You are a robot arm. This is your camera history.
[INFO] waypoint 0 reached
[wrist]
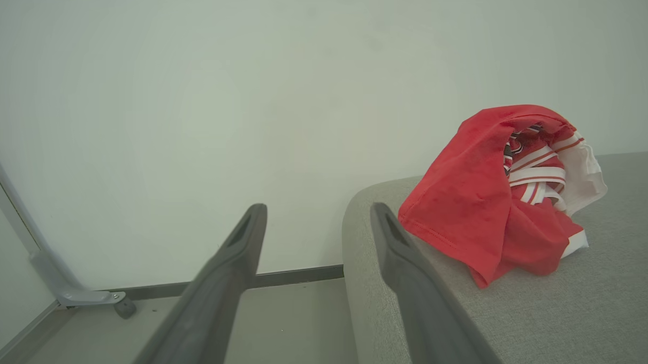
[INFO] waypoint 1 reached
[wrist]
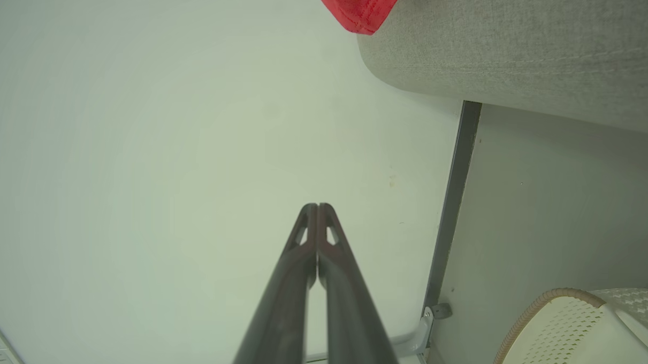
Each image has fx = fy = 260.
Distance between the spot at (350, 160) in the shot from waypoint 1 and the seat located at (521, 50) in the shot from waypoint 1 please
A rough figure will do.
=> 49 cm
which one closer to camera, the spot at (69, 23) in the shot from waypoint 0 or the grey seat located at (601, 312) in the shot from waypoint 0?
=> The grey seat located at (601, 312) in the shot from waypoint 0
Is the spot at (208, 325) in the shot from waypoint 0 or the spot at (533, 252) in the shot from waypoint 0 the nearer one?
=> The spot at (208, 325) in the shot from waypoint 0
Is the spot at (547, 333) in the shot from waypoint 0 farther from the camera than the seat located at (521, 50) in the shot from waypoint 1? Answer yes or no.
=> Yes
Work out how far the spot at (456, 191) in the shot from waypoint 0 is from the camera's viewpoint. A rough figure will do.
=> 29 cm
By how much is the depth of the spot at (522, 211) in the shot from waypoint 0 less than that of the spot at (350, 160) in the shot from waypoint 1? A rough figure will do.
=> 35 cm
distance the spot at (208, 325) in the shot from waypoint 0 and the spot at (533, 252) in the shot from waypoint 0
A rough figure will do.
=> 32 cm
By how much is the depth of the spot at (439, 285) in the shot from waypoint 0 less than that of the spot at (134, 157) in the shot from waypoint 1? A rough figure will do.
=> 48 cm
